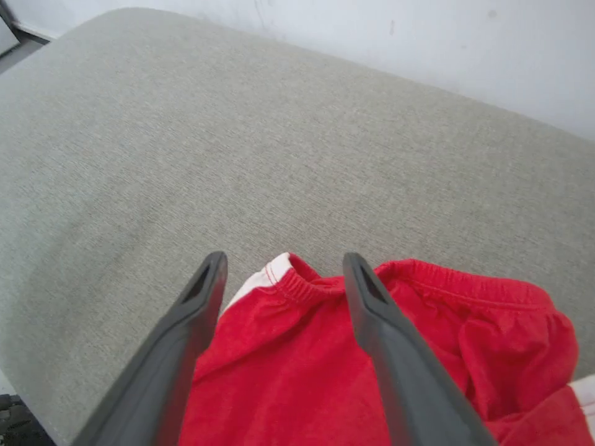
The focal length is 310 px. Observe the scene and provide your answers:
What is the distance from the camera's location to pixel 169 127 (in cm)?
32.0

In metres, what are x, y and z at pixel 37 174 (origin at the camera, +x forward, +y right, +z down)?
(0.308, -0.276, -0.051)

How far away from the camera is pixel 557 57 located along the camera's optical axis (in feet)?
1.22

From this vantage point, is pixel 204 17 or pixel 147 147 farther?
pixel 204 17

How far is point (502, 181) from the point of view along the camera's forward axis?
277 mm

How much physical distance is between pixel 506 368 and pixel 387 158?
189 mm

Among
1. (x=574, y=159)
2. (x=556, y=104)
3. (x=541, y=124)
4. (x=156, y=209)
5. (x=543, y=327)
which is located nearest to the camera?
(x=543, y=327)

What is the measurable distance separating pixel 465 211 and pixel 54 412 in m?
0.35

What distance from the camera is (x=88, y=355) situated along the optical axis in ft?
0.74

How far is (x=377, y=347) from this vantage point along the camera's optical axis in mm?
78

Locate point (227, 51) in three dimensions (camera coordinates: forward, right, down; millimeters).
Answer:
(419, -98, -239)

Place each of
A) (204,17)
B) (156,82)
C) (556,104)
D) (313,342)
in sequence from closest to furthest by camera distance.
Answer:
(313,342) → (156,82) → (556,104) → (204,17)

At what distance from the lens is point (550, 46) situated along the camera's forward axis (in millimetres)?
366

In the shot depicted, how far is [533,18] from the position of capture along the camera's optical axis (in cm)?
35.4

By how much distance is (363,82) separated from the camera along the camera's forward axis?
1.226ft

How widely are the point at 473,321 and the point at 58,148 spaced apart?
41.4 centimetres

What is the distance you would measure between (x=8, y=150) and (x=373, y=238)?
0.42 meters

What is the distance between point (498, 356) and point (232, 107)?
1.043ft

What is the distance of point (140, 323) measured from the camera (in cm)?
22.9

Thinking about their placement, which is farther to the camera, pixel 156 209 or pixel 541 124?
pixel 541 124

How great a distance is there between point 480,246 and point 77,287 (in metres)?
0.33

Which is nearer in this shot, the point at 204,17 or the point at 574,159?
the point at 574,159

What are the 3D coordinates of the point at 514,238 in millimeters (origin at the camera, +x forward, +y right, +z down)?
(245, 171, 12)
